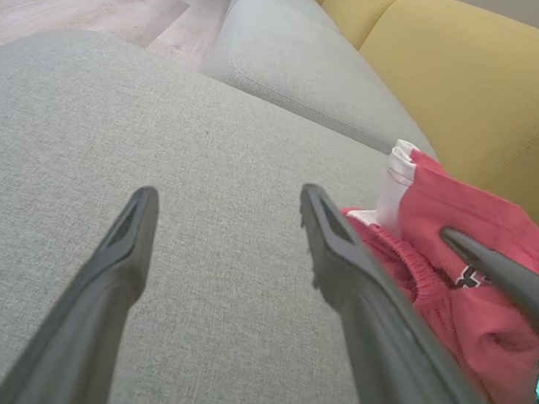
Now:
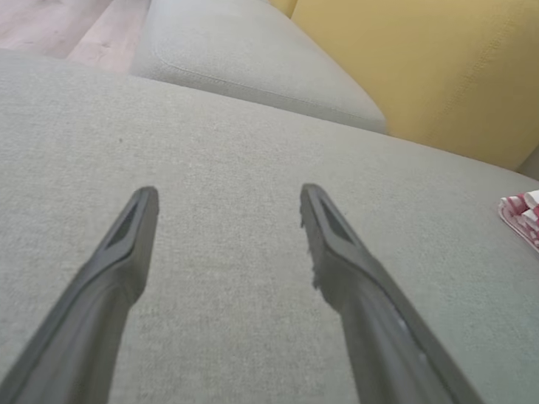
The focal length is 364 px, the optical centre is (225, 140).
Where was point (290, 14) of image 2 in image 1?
[359, 47]
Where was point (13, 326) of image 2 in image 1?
hidden
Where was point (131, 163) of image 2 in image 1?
[214, 153]
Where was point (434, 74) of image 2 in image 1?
[499, 130]
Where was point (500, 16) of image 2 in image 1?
out of view
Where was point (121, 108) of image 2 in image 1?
[207, 105]
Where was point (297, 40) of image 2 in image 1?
[363, 73]
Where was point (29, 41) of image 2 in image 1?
[111, 31]
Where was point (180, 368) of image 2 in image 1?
[244, 326]
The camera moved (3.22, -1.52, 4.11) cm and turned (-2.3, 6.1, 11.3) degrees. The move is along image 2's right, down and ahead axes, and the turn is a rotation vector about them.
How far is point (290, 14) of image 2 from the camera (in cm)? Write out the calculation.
In image 1: (359, 47)
Lens distortion: small
Corrected for the turn = (359, 47) rotated by (2.3, -6.1, -11.3) degrees = (297, 14)
Parallax in x = 297 - 290 = 7 px, too small to triangulate
Estimated depth ≈ 158.9 cm
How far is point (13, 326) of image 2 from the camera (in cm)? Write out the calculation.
In image 1: hidden, so can't triangulate
Estimated depth ≈ 17.8 cm
